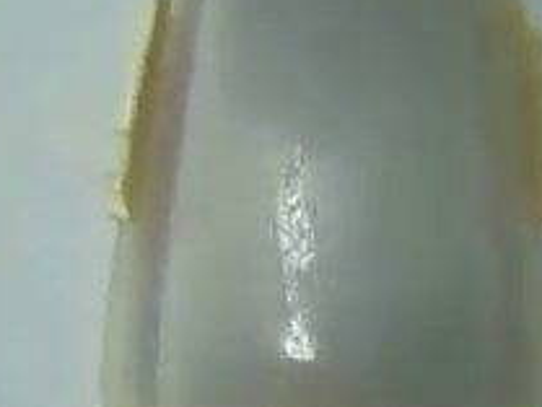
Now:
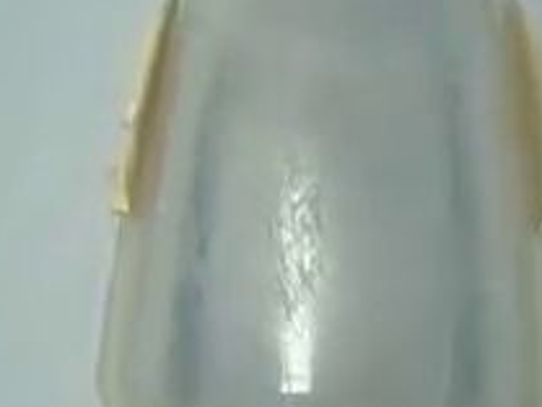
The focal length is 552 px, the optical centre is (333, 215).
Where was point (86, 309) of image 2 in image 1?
out of view
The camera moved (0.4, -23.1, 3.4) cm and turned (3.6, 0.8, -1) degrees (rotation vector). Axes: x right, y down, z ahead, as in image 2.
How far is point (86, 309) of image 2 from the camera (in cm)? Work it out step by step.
In image 1: out of view, so can't triangulate
Estimated depth ≈ 19.5 cm
